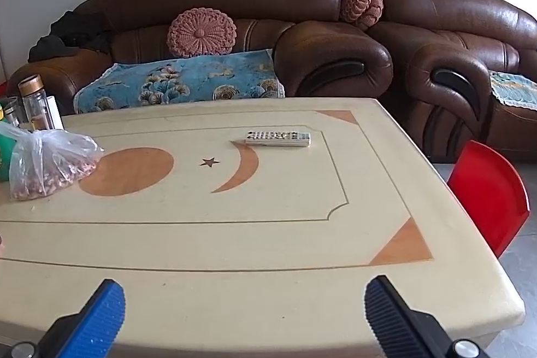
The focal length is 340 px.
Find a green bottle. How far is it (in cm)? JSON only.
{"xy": [0, 146], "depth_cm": 62.7}
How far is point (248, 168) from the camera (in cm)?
66.1
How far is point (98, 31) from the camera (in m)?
1.72
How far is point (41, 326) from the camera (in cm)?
36.1
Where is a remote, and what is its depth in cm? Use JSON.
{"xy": [288, 138], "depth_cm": 72.2}
